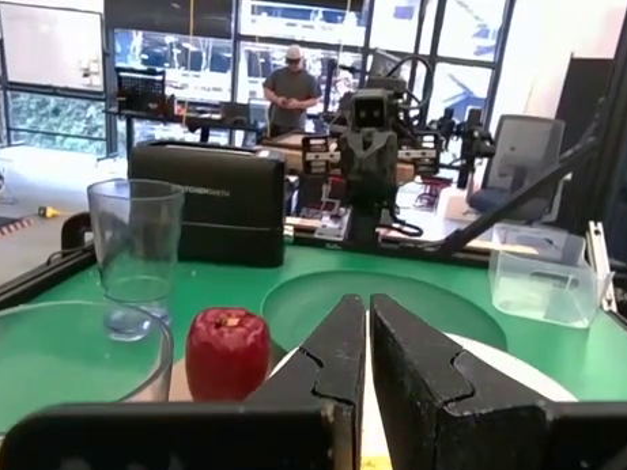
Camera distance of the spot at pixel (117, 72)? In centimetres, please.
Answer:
~456.3 centimetres
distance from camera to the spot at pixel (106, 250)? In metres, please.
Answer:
~0.414 metres
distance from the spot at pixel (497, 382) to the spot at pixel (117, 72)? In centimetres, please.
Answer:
~522.0 centimetres
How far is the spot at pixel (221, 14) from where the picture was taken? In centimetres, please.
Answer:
~444.7 centimetres
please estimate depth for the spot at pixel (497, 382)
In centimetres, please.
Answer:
~6.2 centimetres
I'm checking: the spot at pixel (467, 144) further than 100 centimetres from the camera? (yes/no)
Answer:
yes
